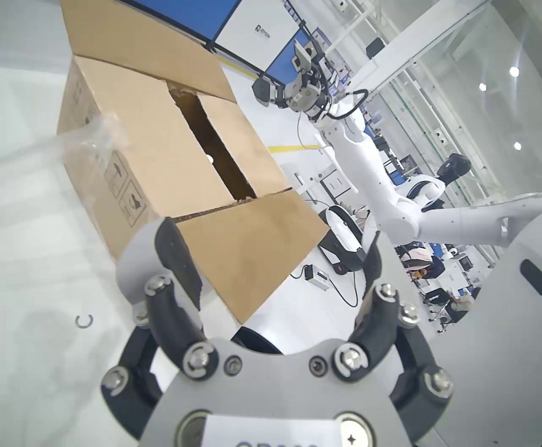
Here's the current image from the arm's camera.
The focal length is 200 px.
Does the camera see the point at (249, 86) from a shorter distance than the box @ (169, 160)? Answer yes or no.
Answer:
No.
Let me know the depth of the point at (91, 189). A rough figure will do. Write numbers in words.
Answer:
Twenty-five centimetres.
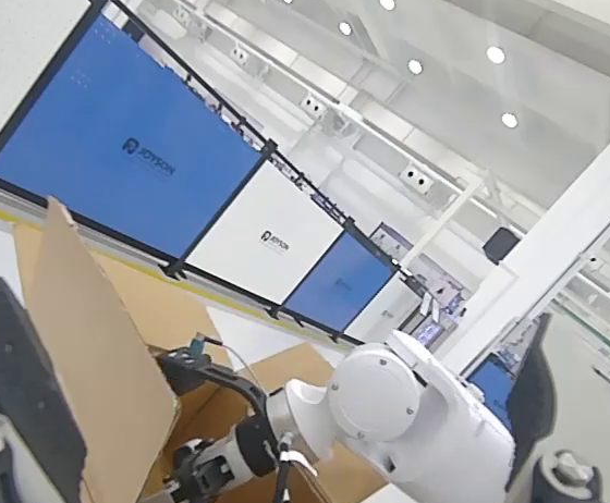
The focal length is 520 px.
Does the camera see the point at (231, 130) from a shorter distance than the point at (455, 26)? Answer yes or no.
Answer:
Yes.
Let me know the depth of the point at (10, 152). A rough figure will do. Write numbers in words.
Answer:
Two hundred fifty-one centimetres.
